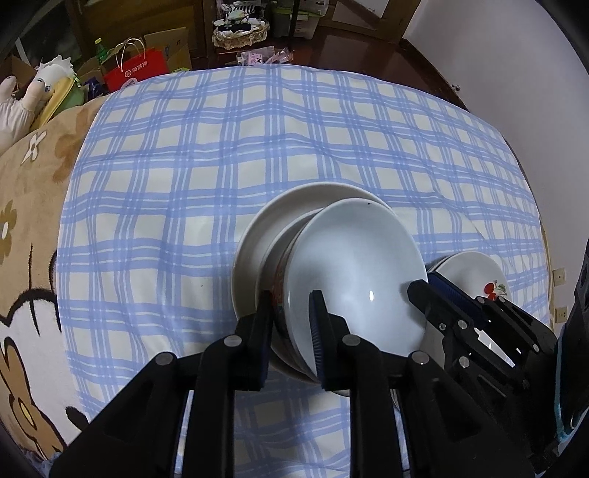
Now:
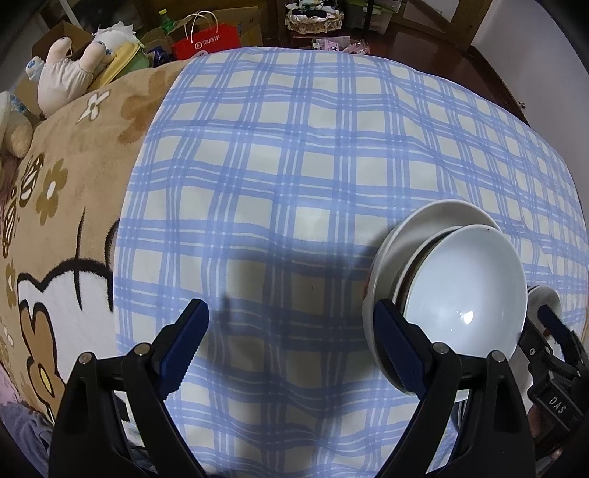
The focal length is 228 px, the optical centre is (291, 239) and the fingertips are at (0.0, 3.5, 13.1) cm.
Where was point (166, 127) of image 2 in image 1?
[85, 164]
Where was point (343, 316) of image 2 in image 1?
[231, 309]
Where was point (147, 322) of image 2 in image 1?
[84, 334]
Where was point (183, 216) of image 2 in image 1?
[98, 239]
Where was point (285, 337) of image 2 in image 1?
[187, 332]
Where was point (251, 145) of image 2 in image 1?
[149, 170]
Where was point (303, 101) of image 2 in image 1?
[192, 122]
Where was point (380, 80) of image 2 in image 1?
[266, 87]
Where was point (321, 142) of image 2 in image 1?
[206, 156]
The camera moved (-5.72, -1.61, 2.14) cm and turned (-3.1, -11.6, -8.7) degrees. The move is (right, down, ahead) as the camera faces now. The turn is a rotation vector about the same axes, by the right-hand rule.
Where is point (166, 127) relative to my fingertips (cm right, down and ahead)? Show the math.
Same point in image 1: (85, 164)
Lens distortion: too large to triangulate
Depth by eye ≈ 19.6 cm
Right of the camera ≈ -13.5 cm
Down from the camera ≈ -12.1 cm
Offset = (right, down, depth) - fingertips = (-13.5, -12.1, 19.6) - (0.0, 3.5, 13.1) = (-13.5, -15.6, 6.5) cm
Would closing now pinch that exact spot? no
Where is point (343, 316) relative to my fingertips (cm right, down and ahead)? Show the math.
Same point in image 1: (231, 309)
Lens distortion: too large to triangulate
Depth by eye ≈ 15.9 cm
Right of the camera ≈ 3.9 cm
Down from the camera ≈ 5.7 cm
Offset = (right, down, depth) - fingertips = (3.9, 5.7, 15.9) - (0.0, 3.5, 13.1) = (3.9, 2.2, 2.8) cm
Would closing now pinch that exact spot? no
